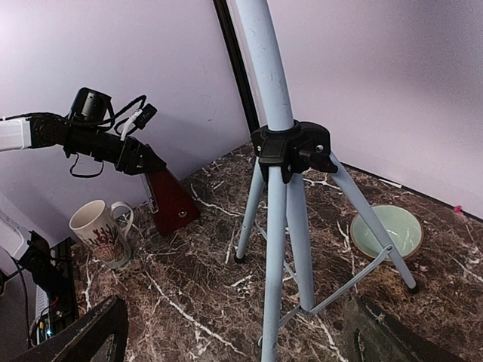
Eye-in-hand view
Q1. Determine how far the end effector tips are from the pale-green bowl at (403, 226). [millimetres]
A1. About 385 mm.

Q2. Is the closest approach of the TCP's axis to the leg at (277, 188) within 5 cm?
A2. Yes.

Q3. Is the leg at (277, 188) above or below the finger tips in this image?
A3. Above.

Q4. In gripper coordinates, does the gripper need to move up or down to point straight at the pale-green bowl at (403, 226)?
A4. Down.

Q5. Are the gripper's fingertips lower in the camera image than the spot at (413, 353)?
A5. No.

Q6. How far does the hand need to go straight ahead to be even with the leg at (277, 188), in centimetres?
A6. About 9.0 cm.

